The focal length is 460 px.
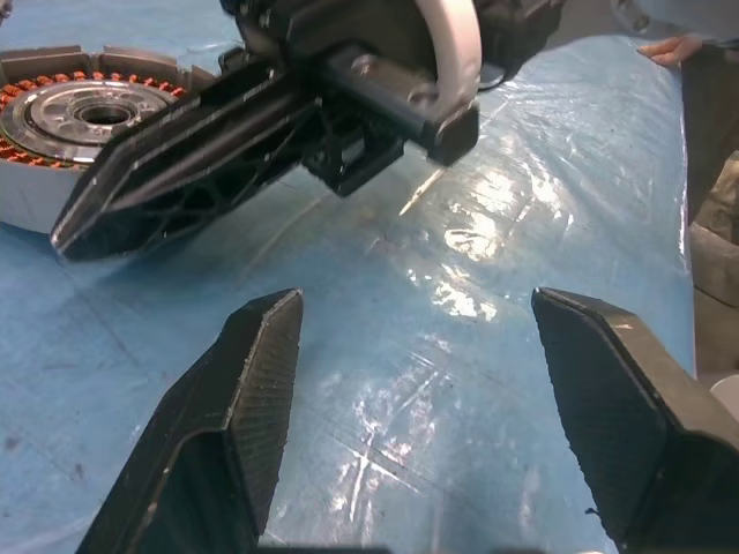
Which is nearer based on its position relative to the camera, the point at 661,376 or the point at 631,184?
the point at 661,376

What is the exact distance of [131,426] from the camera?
0.363ft

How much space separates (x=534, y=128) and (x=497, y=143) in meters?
0.040

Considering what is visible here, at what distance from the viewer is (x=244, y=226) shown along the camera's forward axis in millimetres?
170

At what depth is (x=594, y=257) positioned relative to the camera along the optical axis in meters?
0.197

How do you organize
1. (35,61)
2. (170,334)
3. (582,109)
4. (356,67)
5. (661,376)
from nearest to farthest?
(661,376)
(356,67)
(170,334)
(35,61)
(582,109)

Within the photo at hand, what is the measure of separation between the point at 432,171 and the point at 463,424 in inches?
5.25

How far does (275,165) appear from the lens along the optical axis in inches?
4.89

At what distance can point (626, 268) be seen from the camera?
19.5 cm

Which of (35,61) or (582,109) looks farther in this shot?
(582,109)

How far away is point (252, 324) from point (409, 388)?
0.069 meters

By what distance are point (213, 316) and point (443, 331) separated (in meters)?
0.074

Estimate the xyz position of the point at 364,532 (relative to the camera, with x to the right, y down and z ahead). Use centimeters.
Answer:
(-0.1, 5.9, 10.4)

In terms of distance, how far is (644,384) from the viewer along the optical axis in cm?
6.5

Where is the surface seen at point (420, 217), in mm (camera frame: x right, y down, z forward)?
(22, -26, 194)

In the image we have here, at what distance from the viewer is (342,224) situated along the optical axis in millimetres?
181

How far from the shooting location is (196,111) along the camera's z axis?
11.5 cm

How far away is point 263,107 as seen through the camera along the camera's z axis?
11.6 centimetres

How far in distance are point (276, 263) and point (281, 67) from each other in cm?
6.5

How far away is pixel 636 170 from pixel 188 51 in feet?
0.908

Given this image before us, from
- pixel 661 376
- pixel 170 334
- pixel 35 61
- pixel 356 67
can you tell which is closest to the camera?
pixel 661 376

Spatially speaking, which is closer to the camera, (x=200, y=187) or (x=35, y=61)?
(x=200, y=187)

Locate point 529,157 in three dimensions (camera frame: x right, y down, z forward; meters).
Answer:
(0.089, -0.067, 0.253)
